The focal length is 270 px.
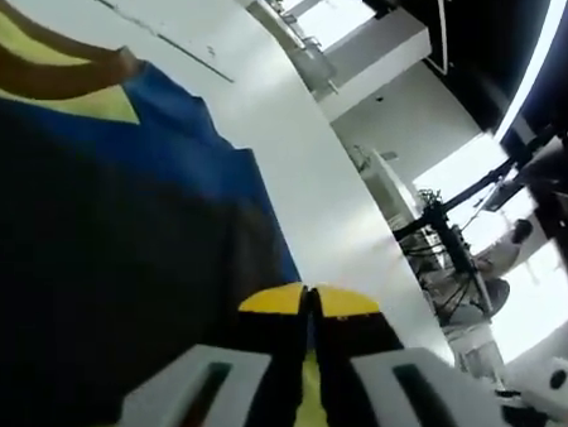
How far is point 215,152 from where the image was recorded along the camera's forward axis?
16.9cm

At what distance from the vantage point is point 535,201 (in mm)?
2961

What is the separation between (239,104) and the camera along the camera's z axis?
0.26 meters

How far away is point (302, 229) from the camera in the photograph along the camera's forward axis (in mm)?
227

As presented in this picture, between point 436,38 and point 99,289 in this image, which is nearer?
point 99,289

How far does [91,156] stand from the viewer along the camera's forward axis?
8.8 centimetres

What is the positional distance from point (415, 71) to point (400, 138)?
4.732 feet

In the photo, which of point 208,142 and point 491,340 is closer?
point 208,142

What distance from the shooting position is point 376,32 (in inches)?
132.30

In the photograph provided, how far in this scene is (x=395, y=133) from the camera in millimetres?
4319

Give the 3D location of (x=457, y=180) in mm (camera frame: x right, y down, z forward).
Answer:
(2909, -476, 3769)

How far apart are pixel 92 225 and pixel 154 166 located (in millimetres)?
48

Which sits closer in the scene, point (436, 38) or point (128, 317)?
point (128, 317)

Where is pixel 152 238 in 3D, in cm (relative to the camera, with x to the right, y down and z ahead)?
(-5.5, 1.2, 10.1)

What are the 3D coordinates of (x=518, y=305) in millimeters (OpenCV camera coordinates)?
(3741, 1733, 2915)

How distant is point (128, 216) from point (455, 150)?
191.60 inches

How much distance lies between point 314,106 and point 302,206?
1.559ft

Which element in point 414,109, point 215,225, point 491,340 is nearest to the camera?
point 215,225

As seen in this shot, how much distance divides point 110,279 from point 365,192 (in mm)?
546

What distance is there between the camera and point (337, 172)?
44.6cm

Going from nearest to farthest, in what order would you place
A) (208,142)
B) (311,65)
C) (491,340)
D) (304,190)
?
(208,142) → (304,190) → (311,65) → (491,340)

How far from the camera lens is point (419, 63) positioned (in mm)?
4056

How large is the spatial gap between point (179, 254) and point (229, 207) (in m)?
0.05
